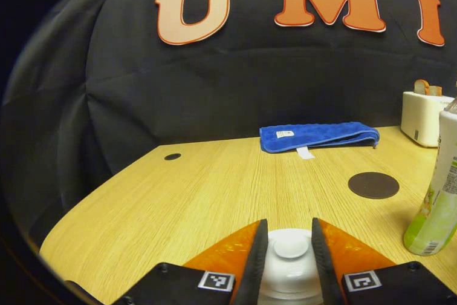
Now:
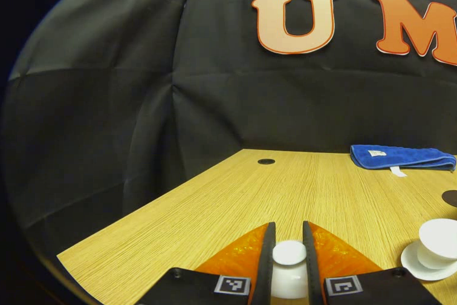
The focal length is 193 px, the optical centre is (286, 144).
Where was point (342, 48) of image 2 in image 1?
[239, 29]
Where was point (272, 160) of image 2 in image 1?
[178, 155]
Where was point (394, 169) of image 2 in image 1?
[301, 150]
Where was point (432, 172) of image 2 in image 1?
[348, 149]
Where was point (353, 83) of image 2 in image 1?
[251, 64]
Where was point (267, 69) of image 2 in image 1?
[168, 62]
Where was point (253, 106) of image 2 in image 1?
[158, 102]
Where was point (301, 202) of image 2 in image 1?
[184, 199]
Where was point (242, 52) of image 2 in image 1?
[146, 50]
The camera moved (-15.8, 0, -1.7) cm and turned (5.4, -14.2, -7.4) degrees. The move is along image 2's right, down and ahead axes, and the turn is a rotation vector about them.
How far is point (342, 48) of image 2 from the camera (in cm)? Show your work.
In image 1: (239, 29)
Lens distortion: too large to triangulate
Depth ≈ 55.7 cm
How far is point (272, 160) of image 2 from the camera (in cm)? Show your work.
In image 1: (178, 155)
Lens distortion: too large to triangulate
Depth ≈ 64.3 cm
